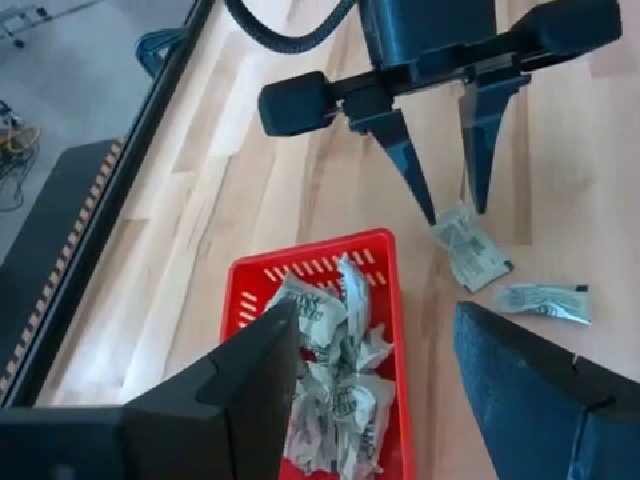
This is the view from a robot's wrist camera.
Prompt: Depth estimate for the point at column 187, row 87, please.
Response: 533 millimeters

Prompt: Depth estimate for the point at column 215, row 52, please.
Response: 546 millimeters

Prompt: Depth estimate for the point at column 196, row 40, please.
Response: 578 millimeters

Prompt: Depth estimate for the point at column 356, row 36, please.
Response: 443 millimeters

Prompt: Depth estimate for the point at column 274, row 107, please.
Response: 233 millimeters

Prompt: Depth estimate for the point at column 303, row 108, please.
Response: 231 millimeters

